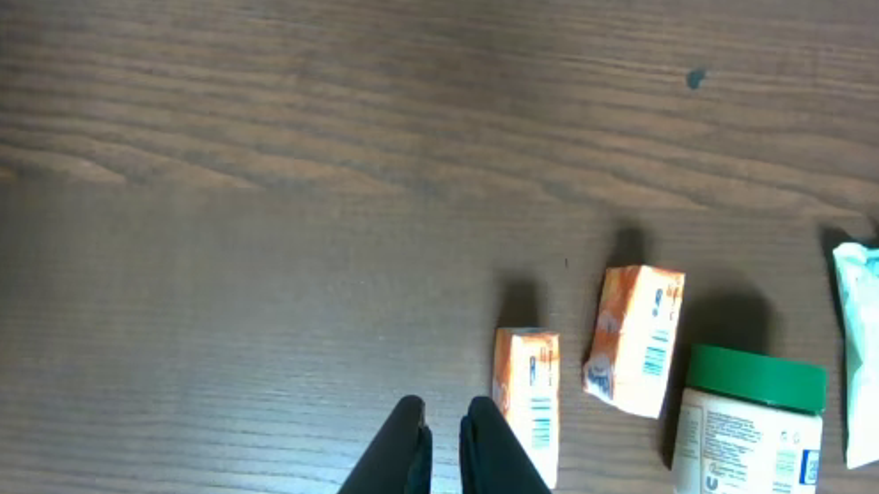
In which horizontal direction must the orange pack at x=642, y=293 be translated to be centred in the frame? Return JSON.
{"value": "left"}
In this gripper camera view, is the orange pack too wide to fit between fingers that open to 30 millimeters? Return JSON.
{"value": true}
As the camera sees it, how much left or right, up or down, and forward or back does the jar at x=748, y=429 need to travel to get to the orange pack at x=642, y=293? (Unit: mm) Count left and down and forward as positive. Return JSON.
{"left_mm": 48, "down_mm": -65, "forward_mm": 14}
